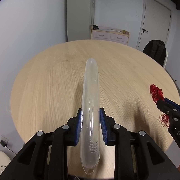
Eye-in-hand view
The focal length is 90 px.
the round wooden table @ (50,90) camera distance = 22.9cm
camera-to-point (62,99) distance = 20.8cm
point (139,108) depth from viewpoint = 19.3cm
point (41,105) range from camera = 19.2cm
